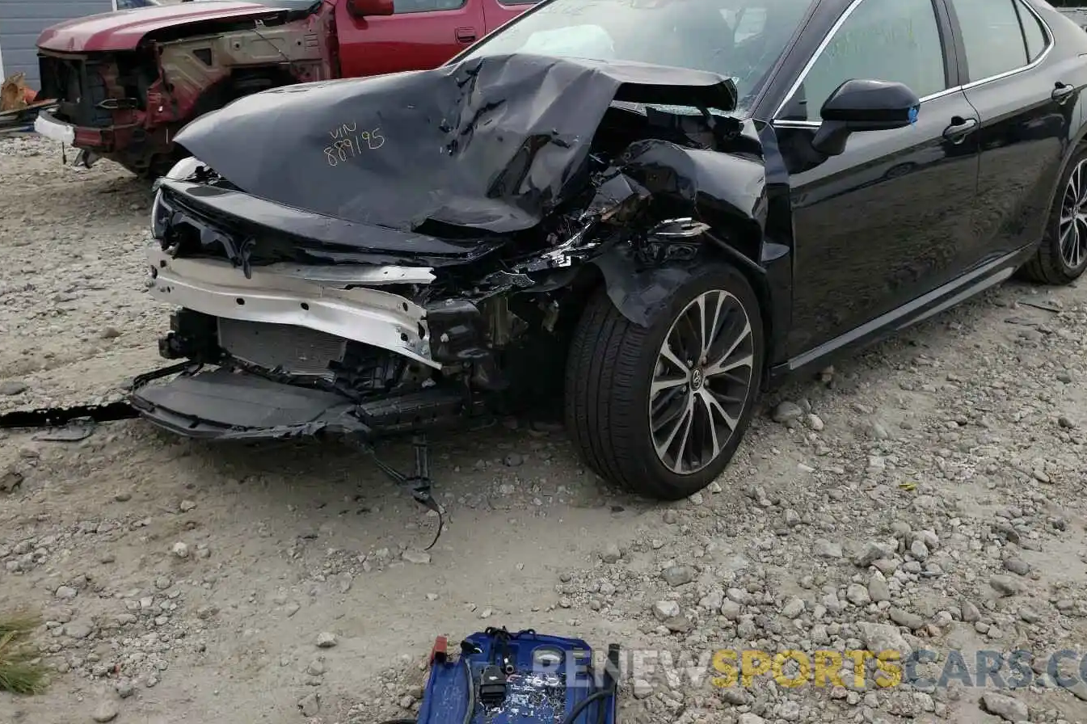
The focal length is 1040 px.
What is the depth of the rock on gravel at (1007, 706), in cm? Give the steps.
Opposite edges: (981, 696), (1029, 718)
Physical size ≈ 12.6 cm
Apparent size = √((1029 - 981)² + (718 - 696)²) = 53 px
Distance = focal length × physical size / apparent size = 1040 × 12.6 / 53 = 247.2 cm
